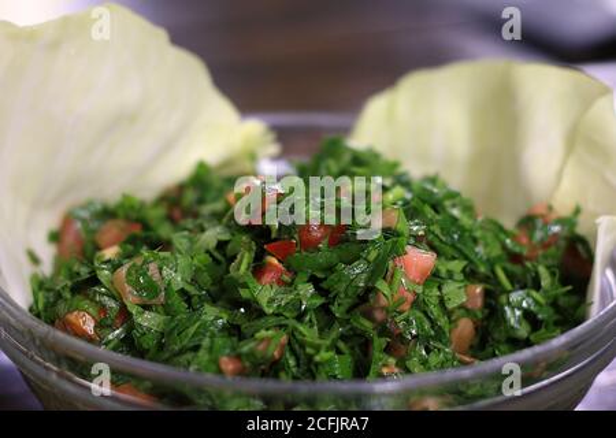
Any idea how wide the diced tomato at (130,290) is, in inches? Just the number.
0.5
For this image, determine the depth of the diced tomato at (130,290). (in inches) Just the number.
12.9
